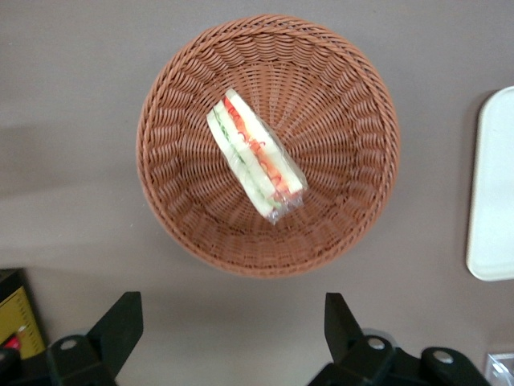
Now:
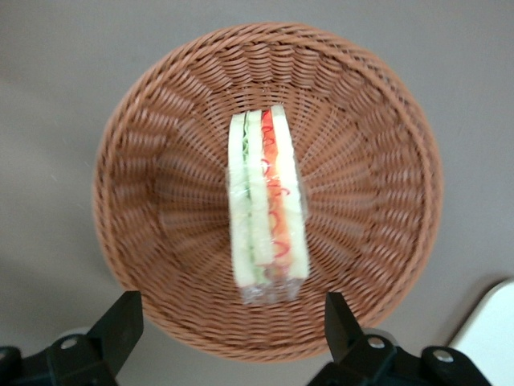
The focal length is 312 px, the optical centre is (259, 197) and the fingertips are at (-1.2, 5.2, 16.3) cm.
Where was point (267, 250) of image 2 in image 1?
[268, 185]
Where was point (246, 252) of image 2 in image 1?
[258, 195]
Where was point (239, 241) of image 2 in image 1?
[250, 190]
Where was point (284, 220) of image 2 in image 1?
[269, 161]
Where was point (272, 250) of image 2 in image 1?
[272, 184]
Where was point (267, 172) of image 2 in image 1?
[245, 139]
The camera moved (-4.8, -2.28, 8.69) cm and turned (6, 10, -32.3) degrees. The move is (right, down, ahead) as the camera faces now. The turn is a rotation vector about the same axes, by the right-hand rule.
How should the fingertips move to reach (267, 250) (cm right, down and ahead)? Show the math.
Same point in image 1: (268, 185)
Lens distortion: small
Corrected for the turn = (268, 185) rotated by (-6, -10, 32.3) degrees = (212, 208)
Disparity in x = 212 - 267 = -55 px
Pixels from centre = 212 - 259 = -47 px
Depth = (focal length · move right - pixels from centre · move ahead) / disparity = (312 · (-4.8) - (-47) · 8.69) / (-55) = (-1497.6 - (-408.43)) / (-55) = -1089.17 / (-55) = 19.8 cm
Right of the camera = (x - centre x) · depth / focal length = (267 - 259) · 19.8 / 312 = 0.5 cm
Down from the camera = (y - centre y) · depth / focal length = (250 - 197) · 19.8 / 312 = 3.4 cm
Offset = (right, down, depth) - fingertips = (0.5, 3.4, 19.8) - (-1.2, 5.2, 16.3) = (1.7, -1.8, 3.5) cm
Between the fingers? no
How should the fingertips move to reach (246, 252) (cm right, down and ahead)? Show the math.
Same point in image 1: (258, 195)
Lens distortion: small
Corrected for the turn = (258, 195) rotated by (-6, -10, 32.3) degrees = (198, 211)
Disparity in x = 198 - 246 = -48 px
Pixels from centre = 198 - 259 = -61 px
Depth = (focal length · move right - pixels from centre · move ahead) / disparity = (312 · (-4.8) - (-61) · 8.69) / (-48) = (-1497.6 - (-530.09)) / (-48) = -967.51 / (-48) = 20.2 cm
Right of the camera = (x - centre x) · depth / focal length = (246 - 259) · 20.2 / 312 = -0.8 cm
Down from the camera = (y - centre y) · depth / focal length = (252 - 197) · 20.2 / 312 = 3.6 cm
Offset = (right, down, depth) - fingertips = (-0.8, 3.6, 20.2) - (-1.2, 5.2, 16.3) = (0.4, -1.6, 3.9) cm
Between the fingers? no
